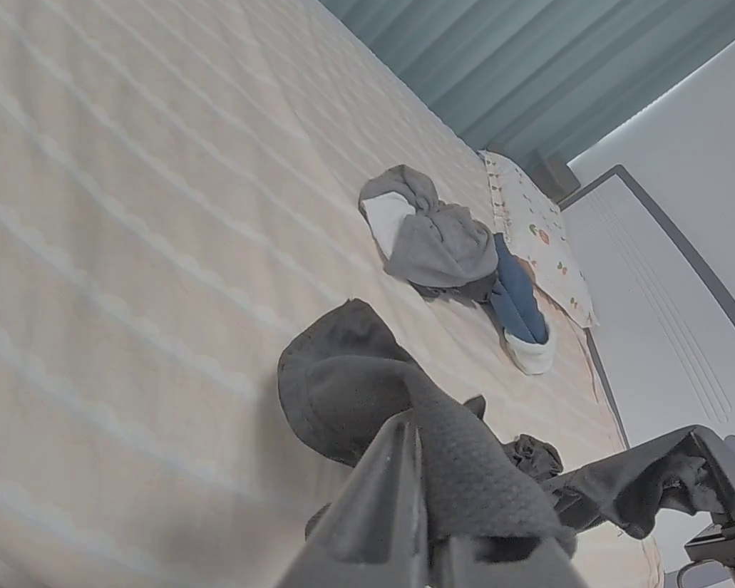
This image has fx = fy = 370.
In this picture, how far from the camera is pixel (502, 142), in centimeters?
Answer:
Depth: 162.4 cm.
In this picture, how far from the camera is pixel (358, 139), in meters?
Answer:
Roughly 0.687 m.
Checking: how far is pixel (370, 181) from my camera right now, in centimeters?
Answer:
The camera is 58.7 cm from pixel (370, 181).
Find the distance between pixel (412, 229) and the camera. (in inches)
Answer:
That's 20.1 in.
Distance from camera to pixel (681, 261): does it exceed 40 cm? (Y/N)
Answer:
Y
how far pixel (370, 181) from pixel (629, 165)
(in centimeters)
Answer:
135.1 cm or so.
